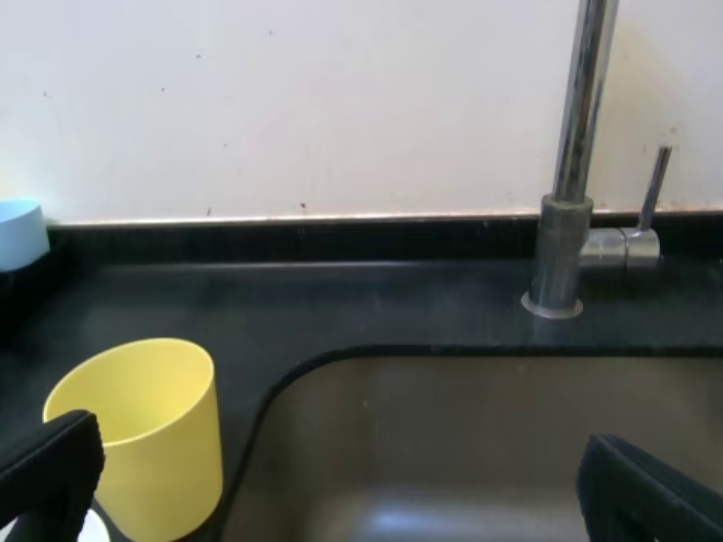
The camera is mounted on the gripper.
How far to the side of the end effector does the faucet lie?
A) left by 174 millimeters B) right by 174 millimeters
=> B
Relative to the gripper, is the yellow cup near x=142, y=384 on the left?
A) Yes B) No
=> A
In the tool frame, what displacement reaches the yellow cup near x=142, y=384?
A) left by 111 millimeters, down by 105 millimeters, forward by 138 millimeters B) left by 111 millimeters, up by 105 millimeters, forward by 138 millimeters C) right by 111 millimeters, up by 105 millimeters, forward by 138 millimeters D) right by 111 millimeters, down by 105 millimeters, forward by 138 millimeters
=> A
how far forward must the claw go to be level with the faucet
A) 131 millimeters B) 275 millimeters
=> B
